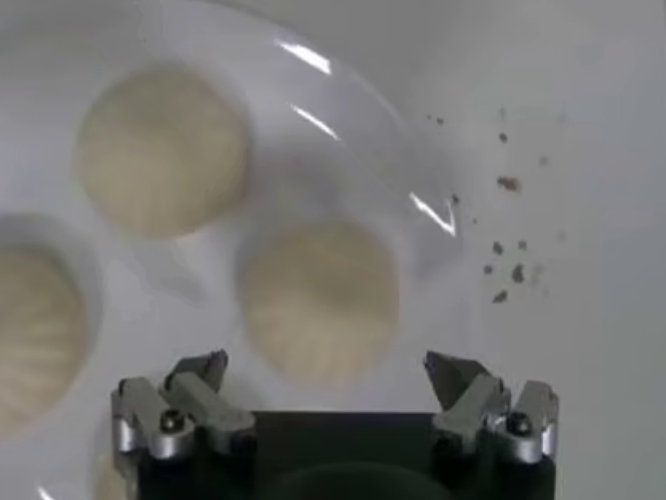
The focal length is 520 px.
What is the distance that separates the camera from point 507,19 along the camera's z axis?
13.38 inches

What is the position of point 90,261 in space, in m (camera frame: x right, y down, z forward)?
(-0.121, 0.006, 0.253)

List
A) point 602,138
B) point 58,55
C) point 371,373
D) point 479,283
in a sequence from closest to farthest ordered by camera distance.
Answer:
1. point 58,55
2. point 371,373
3. point 479,283
4. point 602,138

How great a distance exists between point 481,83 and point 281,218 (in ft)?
0.511

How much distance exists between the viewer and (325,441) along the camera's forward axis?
153mm

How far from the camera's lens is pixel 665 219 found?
1.174 feet

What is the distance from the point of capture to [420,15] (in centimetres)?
32.3

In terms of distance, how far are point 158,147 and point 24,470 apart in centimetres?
16.8

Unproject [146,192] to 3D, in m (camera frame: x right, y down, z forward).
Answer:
(-0.096, -0.030, 0.263)

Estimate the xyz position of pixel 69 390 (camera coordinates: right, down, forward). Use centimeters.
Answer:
(-12.8, 6.8, 24.6)

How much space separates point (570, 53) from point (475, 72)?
74 mm

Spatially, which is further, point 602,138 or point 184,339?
point 602,138

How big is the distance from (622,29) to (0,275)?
411mm

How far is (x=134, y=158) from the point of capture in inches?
10.29

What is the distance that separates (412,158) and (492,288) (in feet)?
0.299

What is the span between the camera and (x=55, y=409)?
244 millimetres

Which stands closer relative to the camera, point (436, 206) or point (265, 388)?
point (265, 388)

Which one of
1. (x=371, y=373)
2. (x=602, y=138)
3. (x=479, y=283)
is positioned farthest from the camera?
(x=602, y=138)

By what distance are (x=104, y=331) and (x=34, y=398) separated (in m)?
0.044

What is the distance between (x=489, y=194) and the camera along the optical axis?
32.4 cm

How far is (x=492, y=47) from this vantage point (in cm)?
33.5

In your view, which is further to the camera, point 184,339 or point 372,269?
point 372,269

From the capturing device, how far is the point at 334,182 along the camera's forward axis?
290mm
